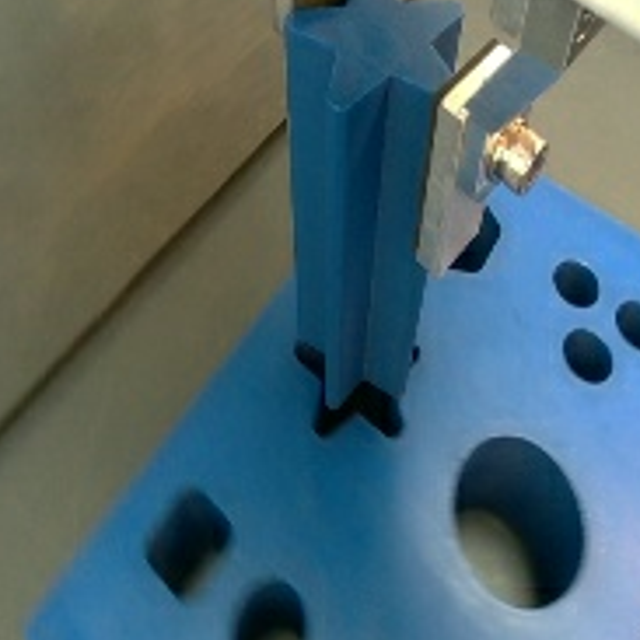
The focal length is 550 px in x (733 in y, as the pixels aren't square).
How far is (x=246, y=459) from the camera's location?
18.8 cm

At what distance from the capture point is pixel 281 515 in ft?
0.59

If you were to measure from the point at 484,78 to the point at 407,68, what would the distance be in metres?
0.02

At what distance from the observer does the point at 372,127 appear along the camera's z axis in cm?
11.8

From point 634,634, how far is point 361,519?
8.5 centimetres

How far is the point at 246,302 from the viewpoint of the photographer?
28.0 centimetres

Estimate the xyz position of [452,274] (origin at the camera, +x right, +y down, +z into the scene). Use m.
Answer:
(0.055, -0.014, 0.222)

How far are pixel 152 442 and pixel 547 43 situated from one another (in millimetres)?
206

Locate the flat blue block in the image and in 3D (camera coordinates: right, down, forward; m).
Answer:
(382, 540), at (0.020, 0.052, 0.175)

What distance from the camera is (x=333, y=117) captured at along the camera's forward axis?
112 millimetres

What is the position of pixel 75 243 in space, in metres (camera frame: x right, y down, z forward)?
(-0.116, -0.028, 0.262)

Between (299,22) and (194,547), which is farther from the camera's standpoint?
(194,547)

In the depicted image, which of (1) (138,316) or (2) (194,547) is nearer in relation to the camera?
(2) (194,547)

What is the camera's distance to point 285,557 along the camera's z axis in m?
0.17

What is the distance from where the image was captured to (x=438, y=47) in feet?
0.41

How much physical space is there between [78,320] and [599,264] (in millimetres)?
235

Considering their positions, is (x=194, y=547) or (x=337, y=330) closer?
(x=337, y=330)

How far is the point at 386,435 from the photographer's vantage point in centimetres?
19.1

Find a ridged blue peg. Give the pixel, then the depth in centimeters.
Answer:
(361, 218), 13.0 centimeters
